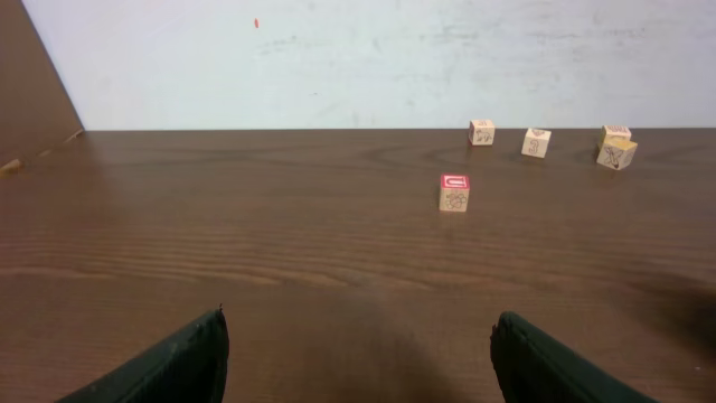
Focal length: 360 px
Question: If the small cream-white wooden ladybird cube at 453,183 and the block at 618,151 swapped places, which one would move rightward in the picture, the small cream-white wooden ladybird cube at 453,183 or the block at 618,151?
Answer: the small cream-white wooden ladybird cube

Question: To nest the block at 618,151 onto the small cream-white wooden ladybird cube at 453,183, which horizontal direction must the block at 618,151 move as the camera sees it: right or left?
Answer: left

